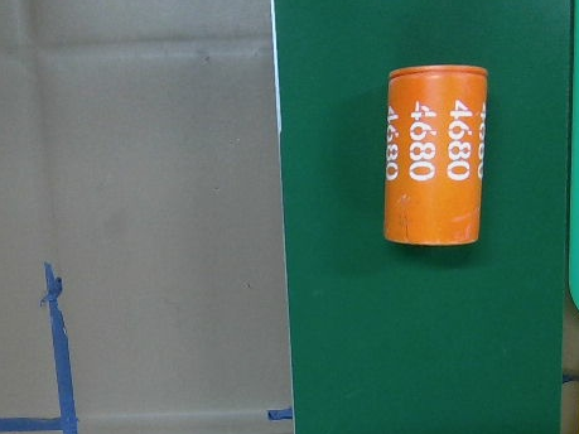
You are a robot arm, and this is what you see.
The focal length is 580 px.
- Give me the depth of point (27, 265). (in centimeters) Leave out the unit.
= 38.9
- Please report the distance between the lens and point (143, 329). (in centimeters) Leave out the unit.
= 39.0
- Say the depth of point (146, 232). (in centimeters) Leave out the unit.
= 38.3
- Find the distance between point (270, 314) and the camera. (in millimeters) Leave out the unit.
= 385
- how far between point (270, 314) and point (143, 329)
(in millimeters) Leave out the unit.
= 86
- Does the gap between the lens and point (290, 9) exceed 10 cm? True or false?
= True
